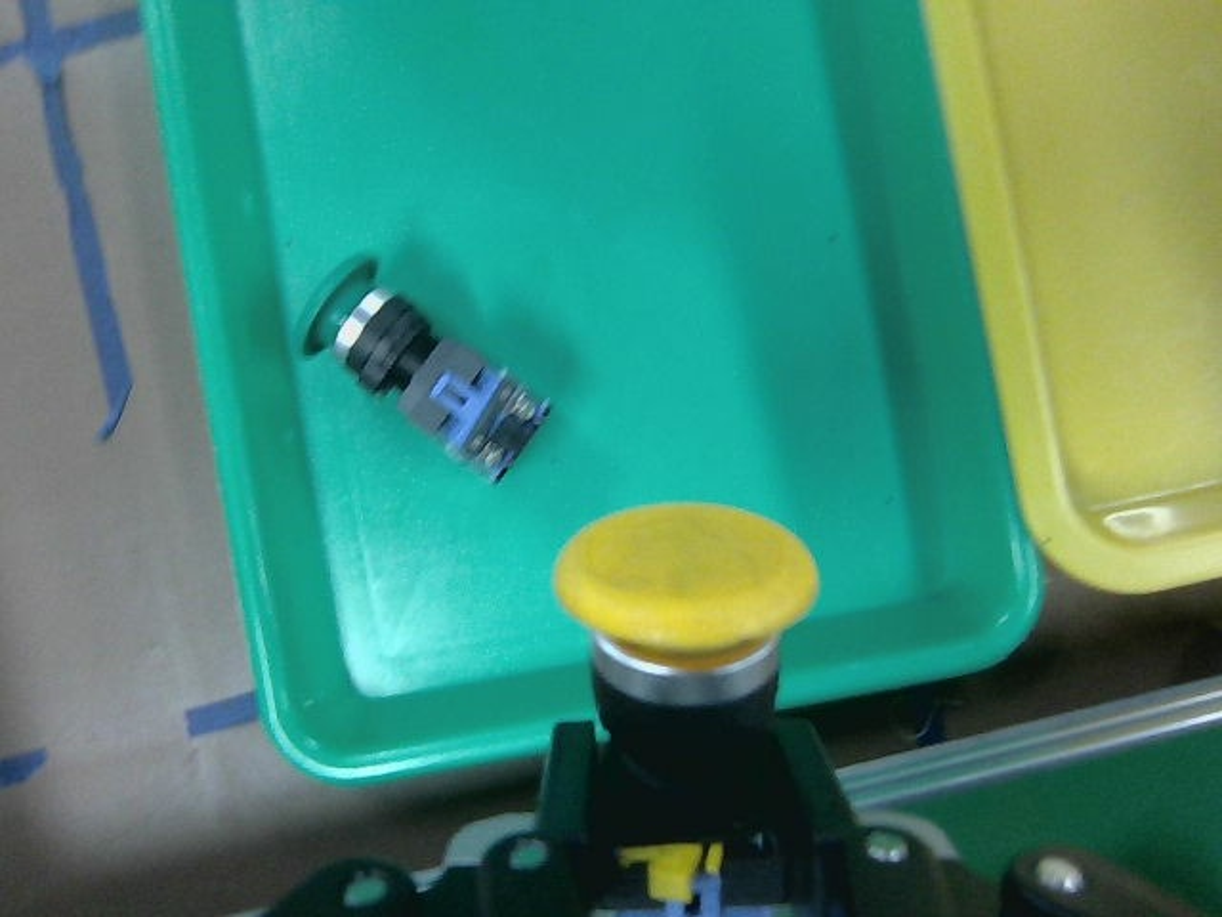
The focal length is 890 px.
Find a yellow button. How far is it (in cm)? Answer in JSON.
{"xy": [669, 577], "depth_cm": 13.9}
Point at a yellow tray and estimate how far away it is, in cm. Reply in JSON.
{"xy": [1083, 106], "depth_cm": 30.0}
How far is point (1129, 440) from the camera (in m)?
0.303
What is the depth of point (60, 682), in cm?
30.9
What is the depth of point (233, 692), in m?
0.308
